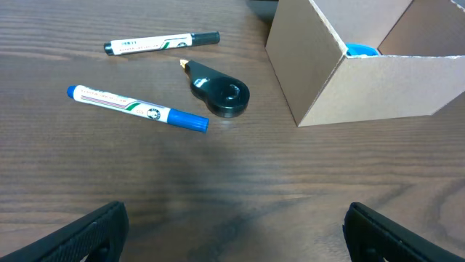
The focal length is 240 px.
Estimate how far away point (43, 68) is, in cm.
25.3
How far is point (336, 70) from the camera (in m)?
0.19
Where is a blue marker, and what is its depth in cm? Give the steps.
Location: (129, 105)
Edges: (67, 90), (207, 126)
Apparent size = √((207 − 67)² + (126 − 90)²) = 145 px
True size ≈ 14.0 cm
Depth = focal length × true size / apparent size = 240 × 14.0 / 145 = 23.2 cm
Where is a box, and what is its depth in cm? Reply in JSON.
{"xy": [341, 87], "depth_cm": 21.0}
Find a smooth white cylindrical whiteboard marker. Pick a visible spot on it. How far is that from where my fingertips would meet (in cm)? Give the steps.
Where the fingertips would meet: pixel (231, 215), depth ≈ 9.5 cm
Smooth white cylindrical whiteboard marker: pixel (118, 47), depth ≈ 26.9 cm
Ahead = object depth − fingertip depth = 26.9 − 9.5 = 17.4 cm
Right of the fingertips ≈ -13.1 cm
Down from the fingertips ≈ -13.0 cm
Distance = √(ahead² + right² + down²) = √(17.4² + (-13.1)² + (-13.0)²) = 25.4 cm
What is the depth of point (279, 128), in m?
0.26
